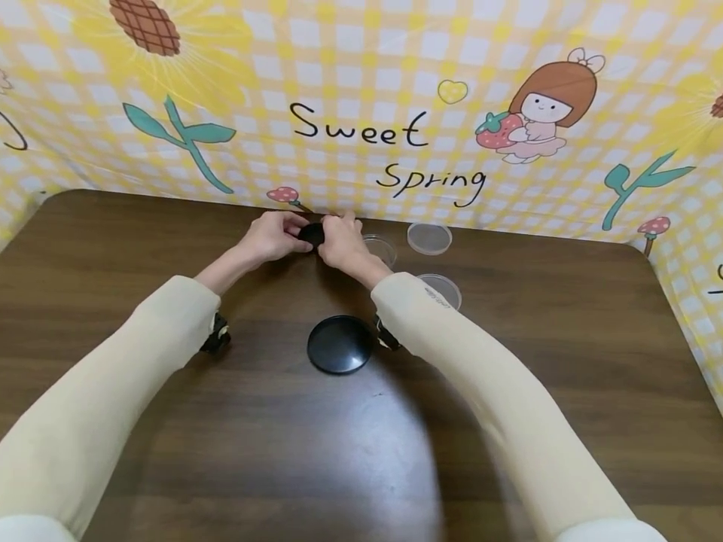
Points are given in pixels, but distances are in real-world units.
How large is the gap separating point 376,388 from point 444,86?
0.397 m

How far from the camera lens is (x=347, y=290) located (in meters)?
0.541

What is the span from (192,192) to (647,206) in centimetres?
73.0

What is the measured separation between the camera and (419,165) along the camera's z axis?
489mm

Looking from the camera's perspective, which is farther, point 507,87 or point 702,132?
point 702,132

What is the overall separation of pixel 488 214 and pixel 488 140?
0.557 feet

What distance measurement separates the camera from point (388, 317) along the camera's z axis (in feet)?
1.272

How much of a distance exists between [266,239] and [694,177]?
0.621 meters

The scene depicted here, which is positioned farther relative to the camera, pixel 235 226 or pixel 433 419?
pixel 235 226

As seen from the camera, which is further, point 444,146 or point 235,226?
point 235,226

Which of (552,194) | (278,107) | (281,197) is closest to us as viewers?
(278,107)

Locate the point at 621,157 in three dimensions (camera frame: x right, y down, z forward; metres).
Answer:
(0.349, -0.170, 0.459)

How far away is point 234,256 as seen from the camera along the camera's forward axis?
0.434 meters

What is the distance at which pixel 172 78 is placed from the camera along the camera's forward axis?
16.03 inches

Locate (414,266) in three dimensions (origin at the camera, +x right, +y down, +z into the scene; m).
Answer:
(0.085, -0.007, 0.576)

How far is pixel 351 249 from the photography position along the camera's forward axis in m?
0.457

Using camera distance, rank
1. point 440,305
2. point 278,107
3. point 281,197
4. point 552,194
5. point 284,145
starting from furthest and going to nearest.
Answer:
1. point 281,197
2. point 552,194
3. point 284,145
4. point 278,107
5. point 440,305

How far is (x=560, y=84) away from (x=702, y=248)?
14.94 inches

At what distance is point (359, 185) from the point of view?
1.779 ft

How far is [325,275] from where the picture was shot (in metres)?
0.556

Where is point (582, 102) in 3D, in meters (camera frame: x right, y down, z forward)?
(0.247, -0.210, 0.386)

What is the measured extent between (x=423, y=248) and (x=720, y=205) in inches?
17.52

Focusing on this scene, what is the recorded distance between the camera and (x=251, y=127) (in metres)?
0.447
